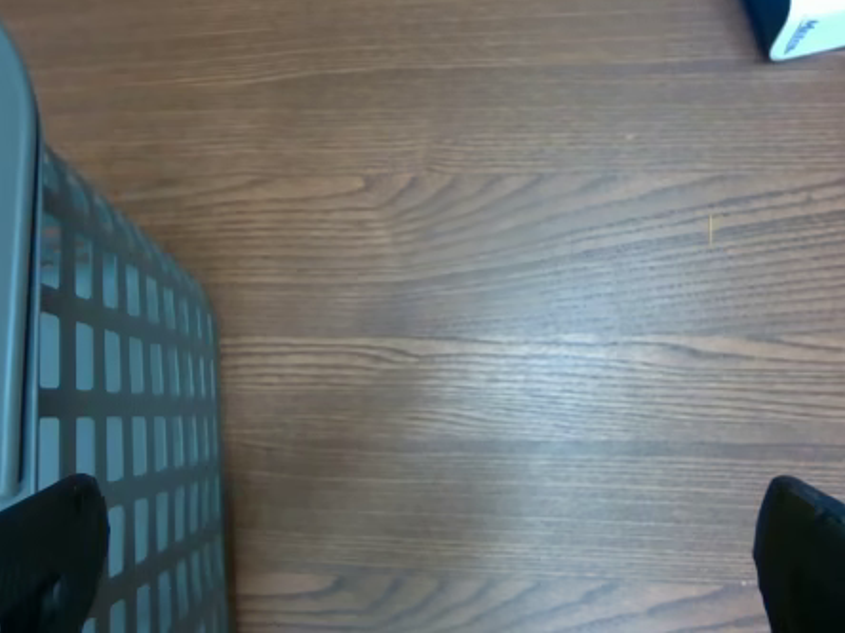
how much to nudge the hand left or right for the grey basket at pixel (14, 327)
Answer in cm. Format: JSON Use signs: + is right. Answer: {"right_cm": -11.0}
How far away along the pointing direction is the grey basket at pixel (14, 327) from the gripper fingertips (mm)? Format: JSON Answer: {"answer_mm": 74}
